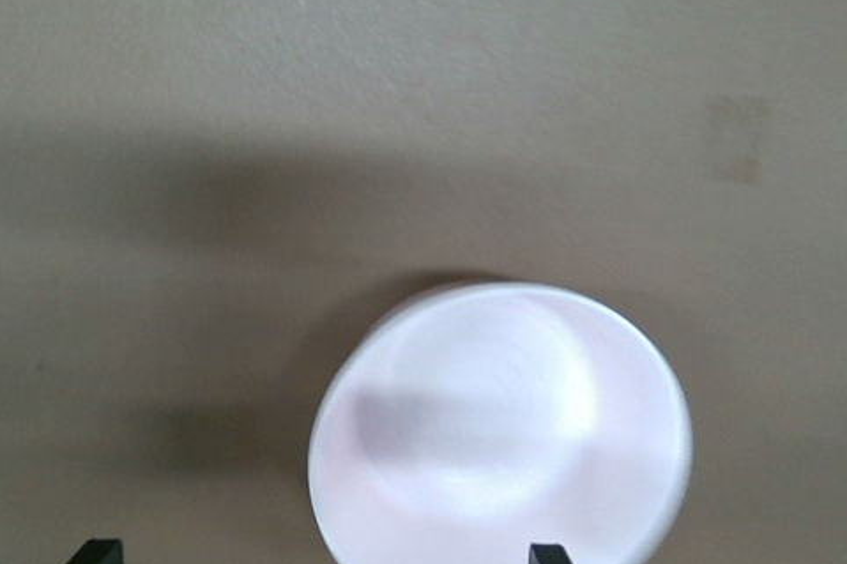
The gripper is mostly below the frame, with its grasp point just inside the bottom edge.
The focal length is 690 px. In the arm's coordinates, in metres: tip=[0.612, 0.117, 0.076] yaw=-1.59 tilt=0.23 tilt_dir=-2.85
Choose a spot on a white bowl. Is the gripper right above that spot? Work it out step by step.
White bowl: at (504, 418)
Where the gripper would land: (325, 392)
Offset right in the picture ≈ 0.067 m
Offset up in the picture ≈ -0.014 m
Picture right, in the arm's axes = (cos(yaw), sin(yaw)) = (cos(-1.59), sin(-1.59)) = (-0.019, -1.000)
Picture up, in the arm's axes = (-sin(yaw), cos(yaw)) = (1.000, -0.019)
Move = offset right × picture right + offset up × picture up = 0.067 × (-0.019, -1.000) + (-0.014) × (1.000, -0.019) = (-0.015, -0.067) m
New position = tip + move = (0.612, 0.117) + (-0.015, -0.067) = (0.597, 0.050) m
Length of the move = √((-0.015)² + (-0.067)²) = 0.069 m
Lined up (within 0.02 m)? 0.069 ≥ 0.02, so no
